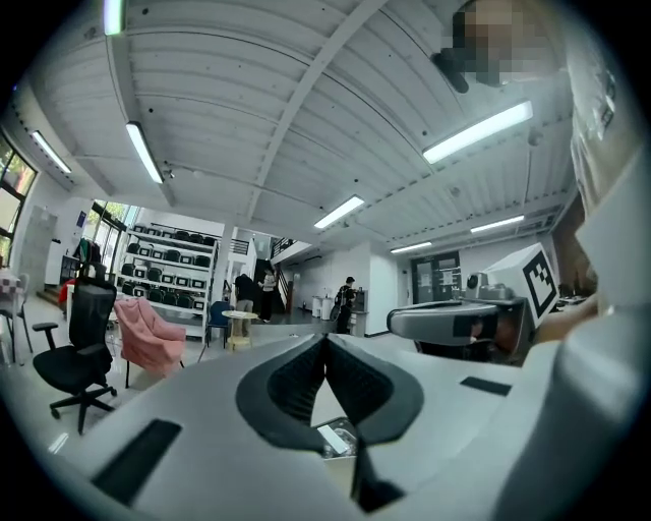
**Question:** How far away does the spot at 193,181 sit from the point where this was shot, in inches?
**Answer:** 82.3 inches

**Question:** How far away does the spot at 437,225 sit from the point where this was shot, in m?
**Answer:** 3.371 metres

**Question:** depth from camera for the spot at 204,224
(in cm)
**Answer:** 505.0 centimetres

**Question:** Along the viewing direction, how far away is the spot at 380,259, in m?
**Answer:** 4.652 metres

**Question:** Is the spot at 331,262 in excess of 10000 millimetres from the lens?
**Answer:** no

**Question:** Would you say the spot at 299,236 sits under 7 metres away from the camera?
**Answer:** yes

